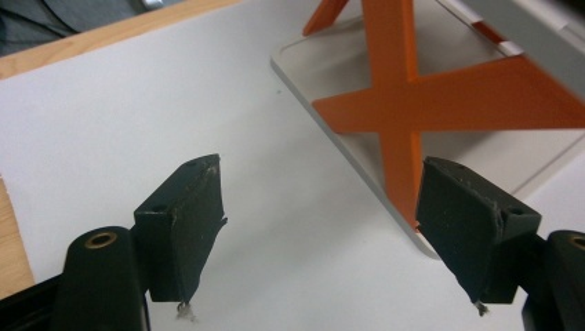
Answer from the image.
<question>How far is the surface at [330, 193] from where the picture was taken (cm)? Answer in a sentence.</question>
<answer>The range from the camera to the surface at [330, 193] is 25.4 centimetres.</answer>
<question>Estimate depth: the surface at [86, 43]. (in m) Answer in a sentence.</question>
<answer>The z-distance from the camera to the surface at [86, 43] is 0.334 metres.</answer>
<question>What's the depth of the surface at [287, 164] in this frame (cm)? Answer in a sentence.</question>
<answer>Looking through the camera, the surface at [287, 164] is about 26.4 centimetres away.</answer>
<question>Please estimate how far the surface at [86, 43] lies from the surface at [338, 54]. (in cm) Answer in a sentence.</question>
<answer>The 3D distance between the surface at [86, 43] and the surface at [338, 54] comes to 28.2 centimetres.</answer>
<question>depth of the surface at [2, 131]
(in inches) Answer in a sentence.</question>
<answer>The estimated depth of the surface at [2, 131] from the camera is 10.3 inches.</answer>
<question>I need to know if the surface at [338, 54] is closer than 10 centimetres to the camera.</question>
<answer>no</answer>
